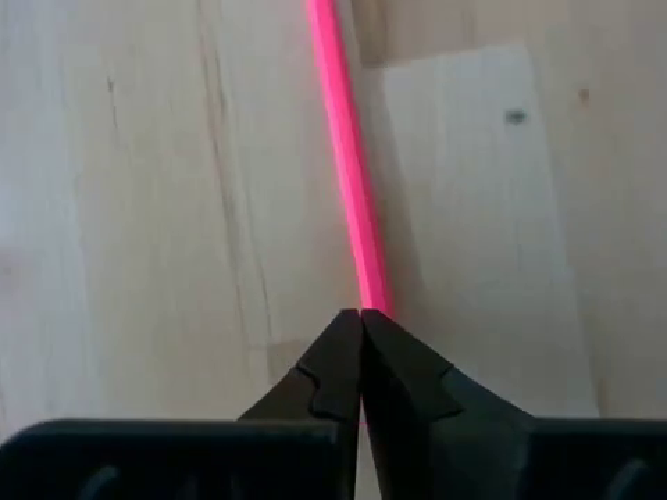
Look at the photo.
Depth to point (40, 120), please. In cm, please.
13.3 centimetres or so.
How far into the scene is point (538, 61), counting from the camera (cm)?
Roughly 11.8 centimetres.
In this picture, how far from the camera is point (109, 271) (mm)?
That's 129 millimetres.
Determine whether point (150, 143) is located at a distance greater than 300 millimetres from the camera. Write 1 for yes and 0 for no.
0
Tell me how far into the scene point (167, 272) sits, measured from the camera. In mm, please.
Approximately 127 millimetres.
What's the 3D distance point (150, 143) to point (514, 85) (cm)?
It comes to 10.2 centimetres.
